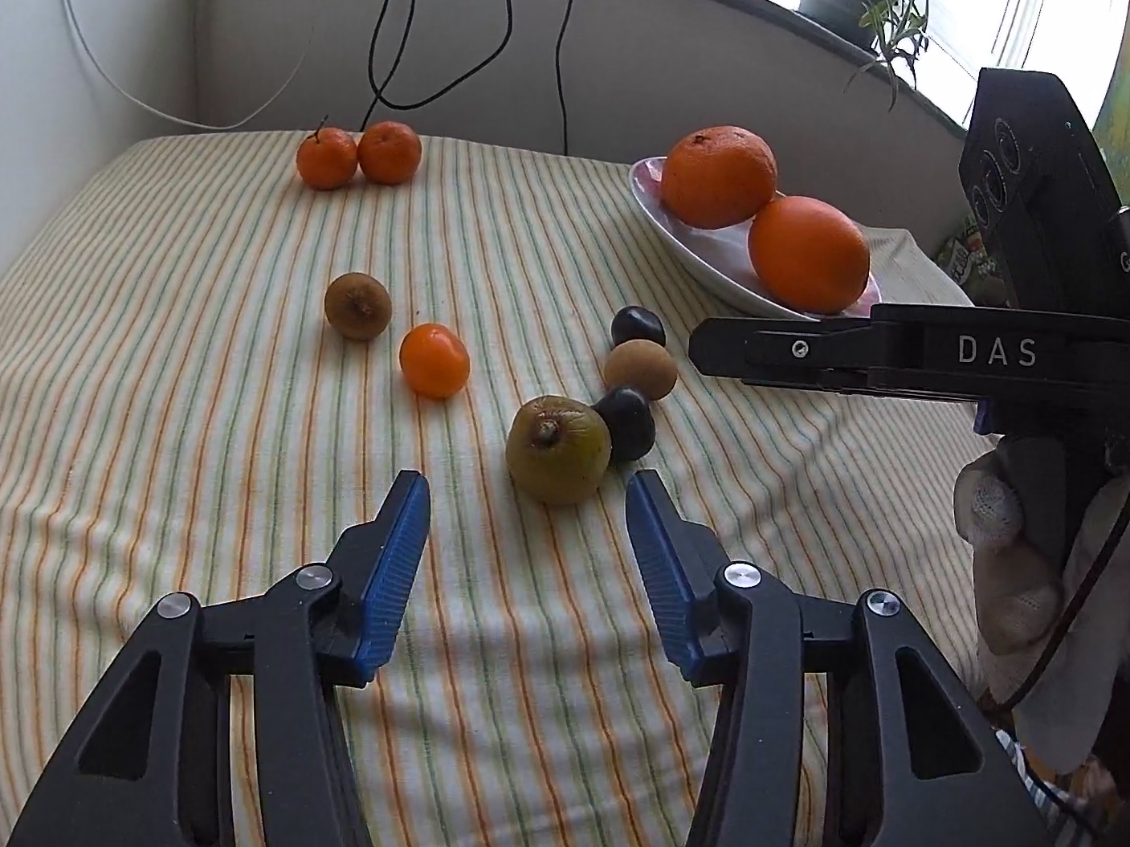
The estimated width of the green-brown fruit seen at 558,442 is 1.2 in.
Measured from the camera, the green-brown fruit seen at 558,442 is 5.3 in away.
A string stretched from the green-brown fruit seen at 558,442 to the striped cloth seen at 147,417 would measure 5.6 in.
